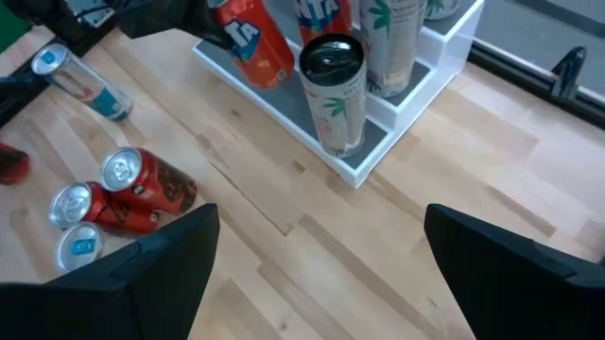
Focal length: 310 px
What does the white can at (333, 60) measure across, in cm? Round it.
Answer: Around 5 cm
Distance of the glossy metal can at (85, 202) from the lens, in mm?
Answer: Around 343 mm
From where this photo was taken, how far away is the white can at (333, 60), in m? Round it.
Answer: Around 0.26 m
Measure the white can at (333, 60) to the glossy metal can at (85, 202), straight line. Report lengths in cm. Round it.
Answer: Around 31 cm
